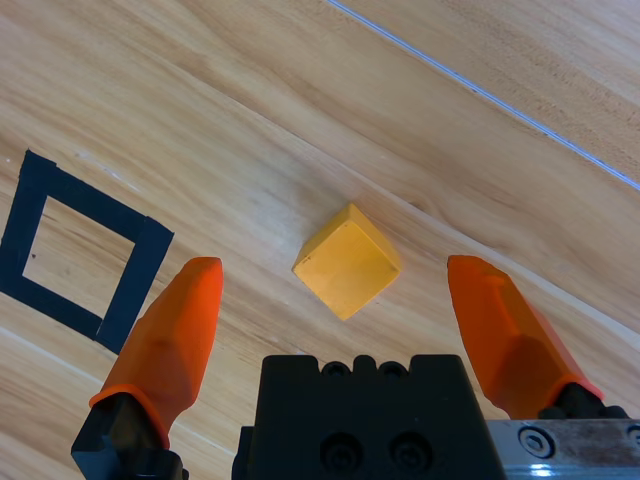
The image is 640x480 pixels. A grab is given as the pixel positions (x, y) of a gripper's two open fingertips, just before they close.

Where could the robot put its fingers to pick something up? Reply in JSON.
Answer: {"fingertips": [[311, 307], [391, 193]]}

